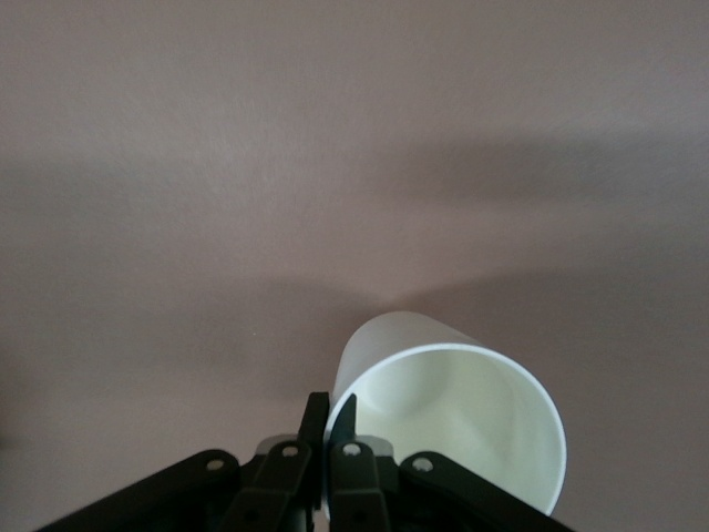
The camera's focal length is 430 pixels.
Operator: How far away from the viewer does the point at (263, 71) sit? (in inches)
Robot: ~9 in
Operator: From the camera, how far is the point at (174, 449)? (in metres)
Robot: ~0.28 m
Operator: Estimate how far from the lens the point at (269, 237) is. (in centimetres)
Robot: ~24 cm
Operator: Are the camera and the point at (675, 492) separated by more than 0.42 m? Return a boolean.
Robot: false
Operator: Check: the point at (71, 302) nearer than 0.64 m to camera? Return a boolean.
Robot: true
